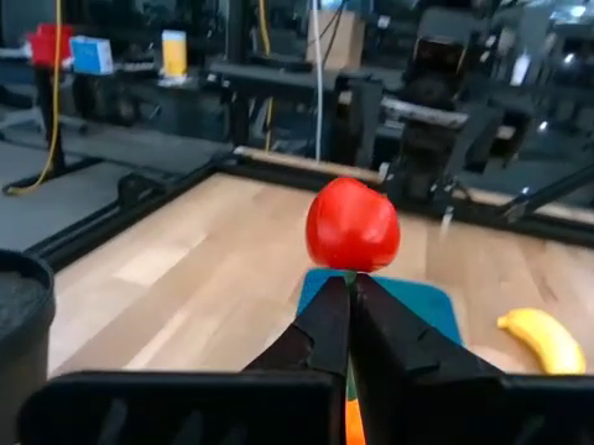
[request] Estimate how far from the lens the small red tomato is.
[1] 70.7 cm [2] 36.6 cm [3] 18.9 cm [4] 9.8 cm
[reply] 4
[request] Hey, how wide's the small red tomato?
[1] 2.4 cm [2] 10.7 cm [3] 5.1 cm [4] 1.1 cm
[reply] 1
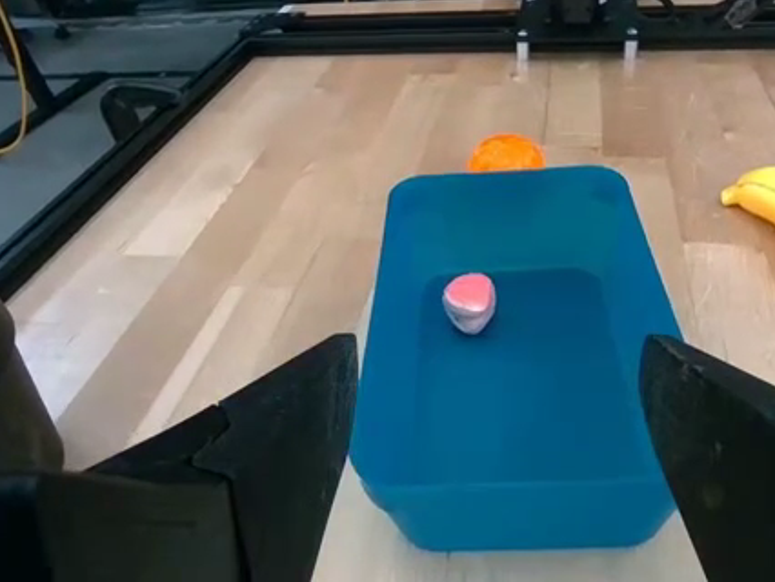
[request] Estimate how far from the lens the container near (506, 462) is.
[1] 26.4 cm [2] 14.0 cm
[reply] 1
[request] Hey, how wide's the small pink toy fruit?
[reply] 2.7 cm
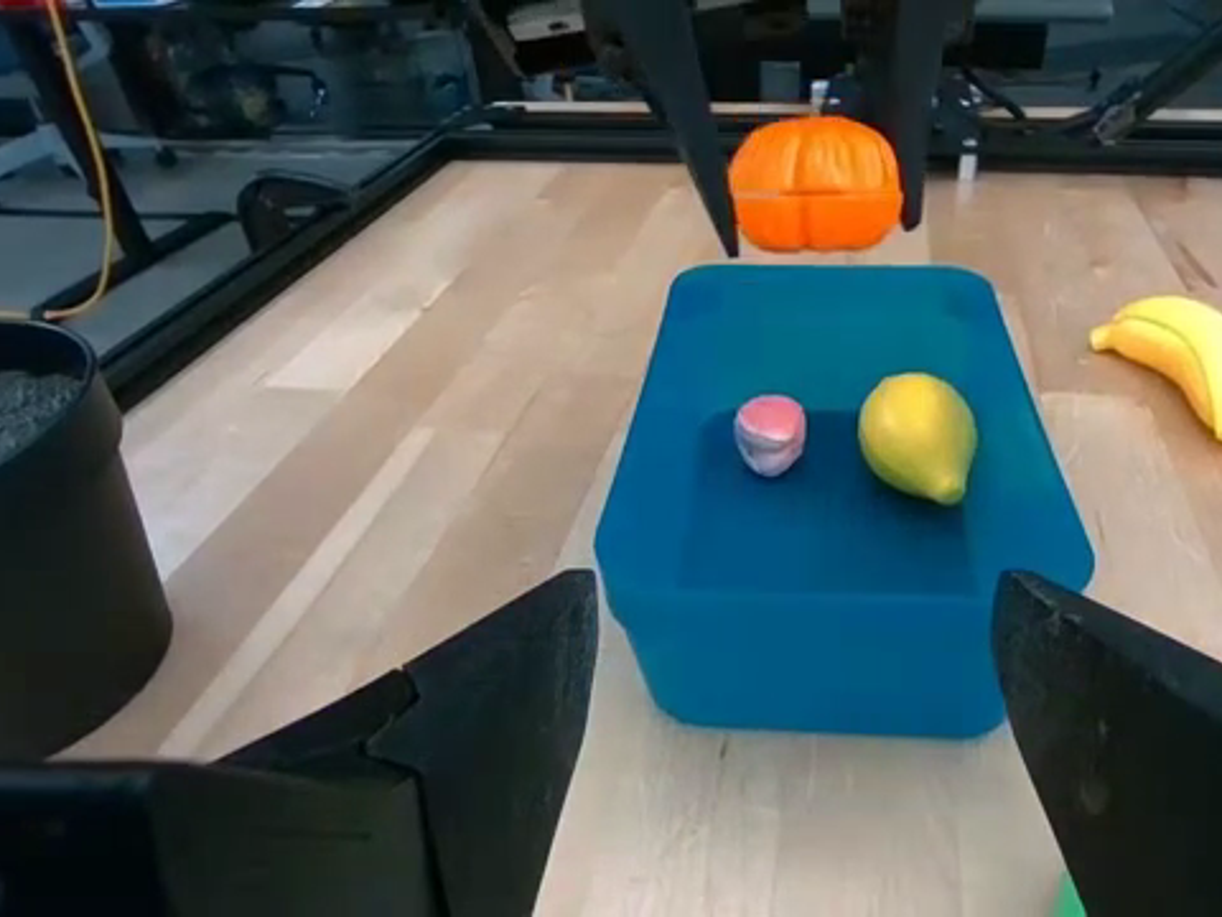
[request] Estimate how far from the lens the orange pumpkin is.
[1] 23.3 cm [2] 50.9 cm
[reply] 1
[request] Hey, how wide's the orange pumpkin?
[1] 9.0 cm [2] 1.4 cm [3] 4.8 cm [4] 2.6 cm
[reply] 3
